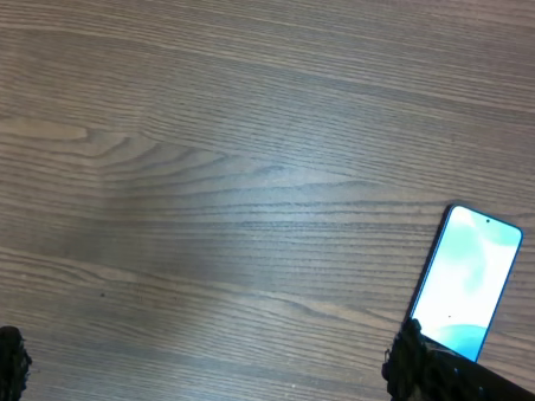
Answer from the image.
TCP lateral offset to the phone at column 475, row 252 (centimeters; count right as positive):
+24.8
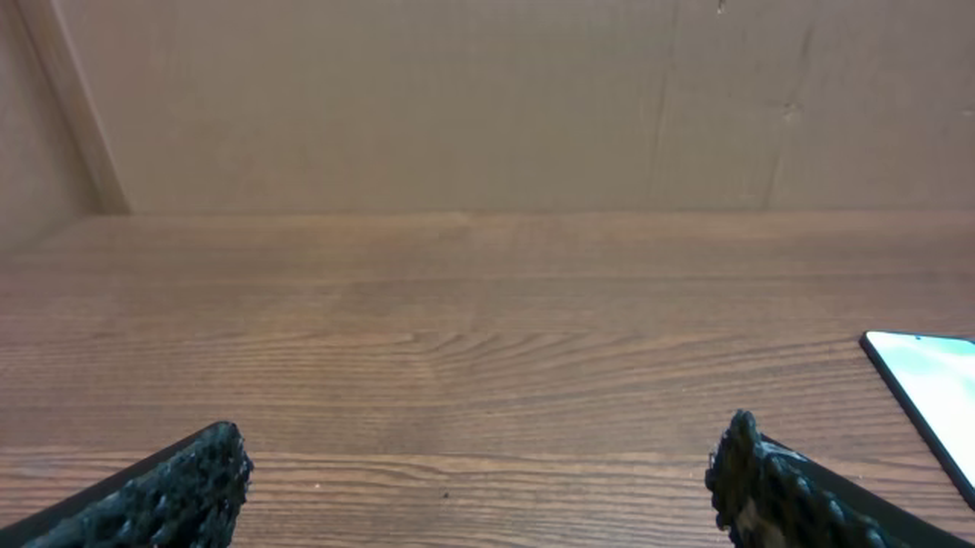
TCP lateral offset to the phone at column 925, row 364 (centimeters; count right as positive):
+30.9
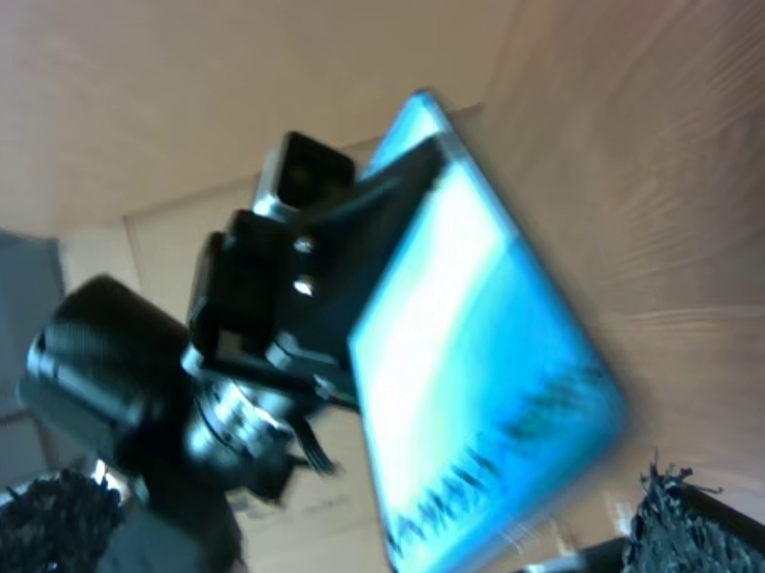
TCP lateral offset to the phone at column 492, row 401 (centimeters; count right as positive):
+2.6
